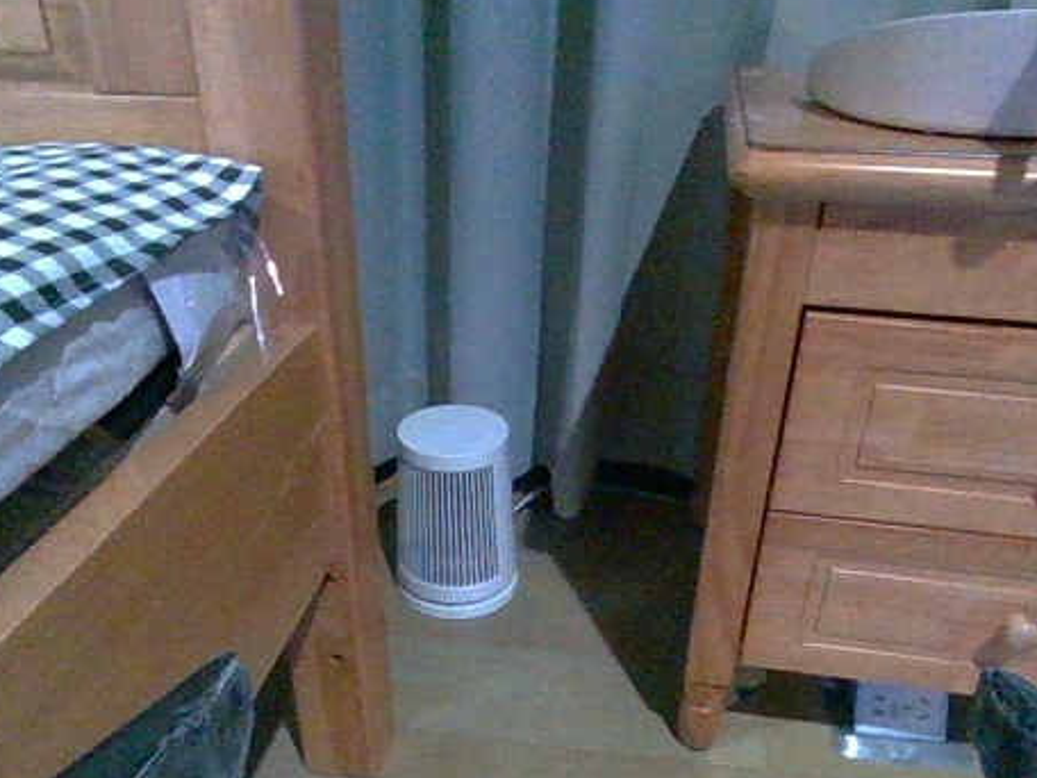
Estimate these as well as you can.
breadth of the small white ribbed bin - 5 in.
sensor-to-dustpan distance - 20 in.
length of the small white ribbed bin - 8 in.
the small white ribbed bin depth estimate - 35 in.
